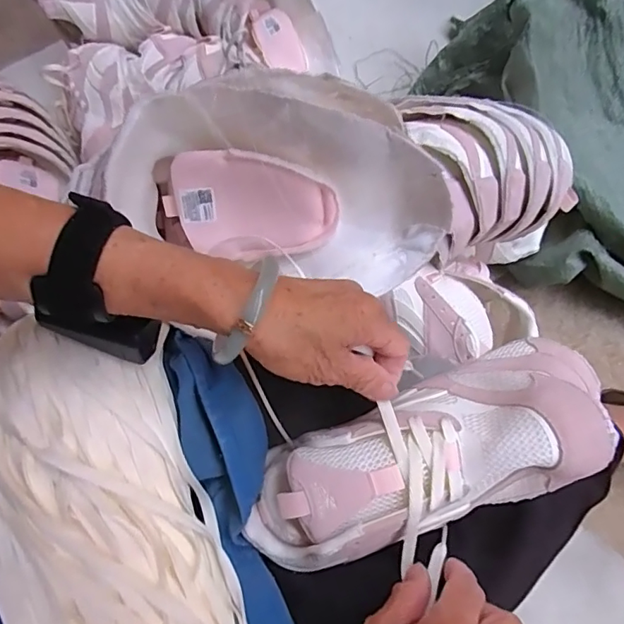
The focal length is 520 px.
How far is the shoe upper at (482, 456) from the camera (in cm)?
34.4
